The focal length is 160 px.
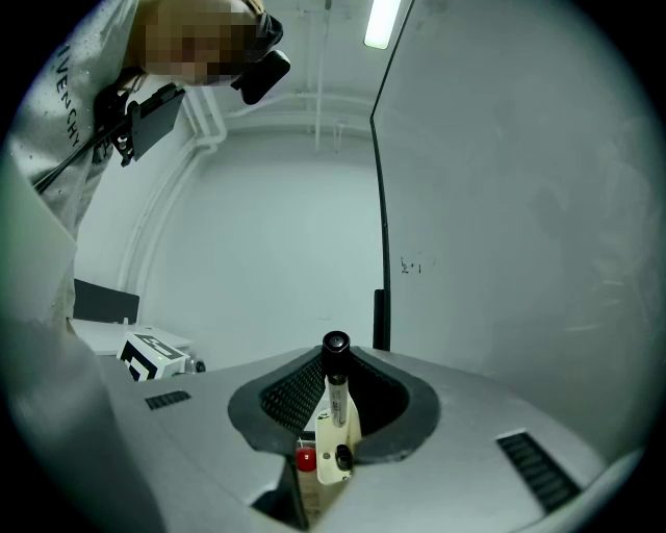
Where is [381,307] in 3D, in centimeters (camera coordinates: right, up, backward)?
(8.1, -7.4, -25.6)

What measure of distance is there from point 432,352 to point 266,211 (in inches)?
69.84

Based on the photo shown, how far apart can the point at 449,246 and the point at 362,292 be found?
132.3 centimetres

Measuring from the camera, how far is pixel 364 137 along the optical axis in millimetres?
2132

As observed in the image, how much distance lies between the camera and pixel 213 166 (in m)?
1.72

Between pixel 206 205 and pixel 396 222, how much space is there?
2181mm

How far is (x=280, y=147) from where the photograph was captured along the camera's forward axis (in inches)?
74.55

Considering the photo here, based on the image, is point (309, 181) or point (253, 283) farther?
point (309, 181)

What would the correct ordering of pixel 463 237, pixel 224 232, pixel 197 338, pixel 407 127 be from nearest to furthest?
pixel 463 237, pixel 407 127, pixel 197 338, pixel 224 232

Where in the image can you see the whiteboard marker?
[336, 367]

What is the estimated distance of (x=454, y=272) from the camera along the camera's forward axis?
126 mm

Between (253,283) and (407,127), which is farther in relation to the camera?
(253,283)

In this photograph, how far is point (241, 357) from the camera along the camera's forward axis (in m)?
1.14

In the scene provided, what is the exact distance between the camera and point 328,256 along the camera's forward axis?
4.873 ft

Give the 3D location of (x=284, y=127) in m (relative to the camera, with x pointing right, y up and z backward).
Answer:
(-0.789, 2.202, -1.994)

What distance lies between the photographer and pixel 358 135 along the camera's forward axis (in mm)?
2116

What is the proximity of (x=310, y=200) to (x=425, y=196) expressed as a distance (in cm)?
164.6

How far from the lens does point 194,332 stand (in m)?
1.14
